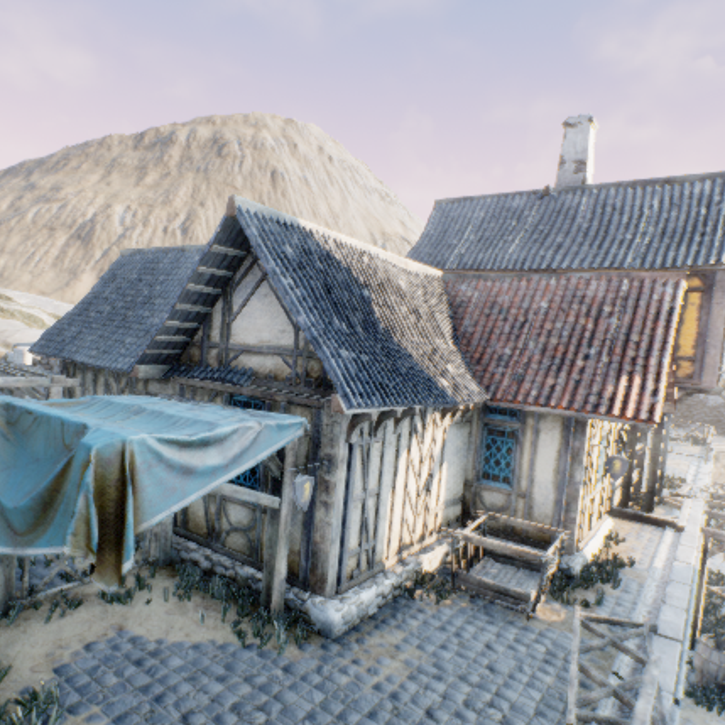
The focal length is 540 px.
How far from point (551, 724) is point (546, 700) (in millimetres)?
460

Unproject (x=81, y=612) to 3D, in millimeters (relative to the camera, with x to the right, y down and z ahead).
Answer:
(-4165, 3704, 7579)

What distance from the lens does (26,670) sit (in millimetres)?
6159

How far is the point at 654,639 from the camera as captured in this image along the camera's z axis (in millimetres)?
8664

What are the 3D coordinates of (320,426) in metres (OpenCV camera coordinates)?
(-0.67, 0.99, 8.21)

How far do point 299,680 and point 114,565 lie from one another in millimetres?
2896

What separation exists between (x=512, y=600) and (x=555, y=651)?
1188mm

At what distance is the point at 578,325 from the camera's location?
12230mm

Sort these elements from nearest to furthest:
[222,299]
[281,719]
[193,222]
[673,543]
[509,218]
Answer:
[281,719] < [222,299] < [673,543] < [509,218] < [193,222]

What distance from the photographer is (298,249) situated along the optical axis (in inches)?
365

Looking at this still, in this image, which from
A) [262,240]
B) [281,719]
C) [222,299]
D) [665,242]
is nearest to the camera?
[281,719]

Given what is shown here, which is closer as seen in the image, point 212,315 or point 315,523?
point 315,523

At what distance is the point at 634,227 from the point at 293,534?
13683mm

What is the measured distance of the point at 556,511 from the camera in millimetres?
11300

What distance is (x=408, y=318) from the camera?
11486 mm

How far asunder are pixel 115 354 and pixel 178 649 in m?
6.78

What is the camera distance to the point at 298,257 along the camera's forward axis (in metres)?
9.04

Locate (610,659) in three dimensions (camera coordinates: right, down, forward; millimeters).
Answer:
(3606, 4373, 8159)

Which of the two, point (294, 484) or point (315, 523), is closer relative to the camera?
point (294, 484)

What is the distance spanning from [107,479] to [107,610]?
3651 millimetres

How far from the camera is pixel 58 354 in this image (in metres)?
12.4

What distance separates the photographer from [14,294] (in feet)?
91.2
